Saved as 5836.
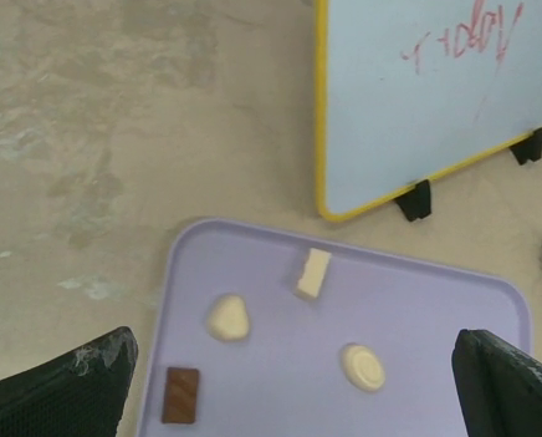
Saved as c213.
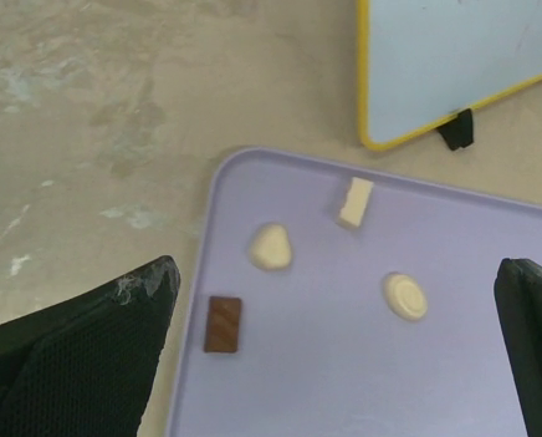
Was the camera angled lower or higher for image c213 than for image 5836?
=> Lower
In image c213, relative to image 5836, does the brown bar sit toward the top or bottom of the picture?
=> Top
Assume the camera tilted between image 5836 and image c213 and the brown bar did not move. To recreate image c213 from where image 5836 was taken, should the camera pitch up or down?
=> Down
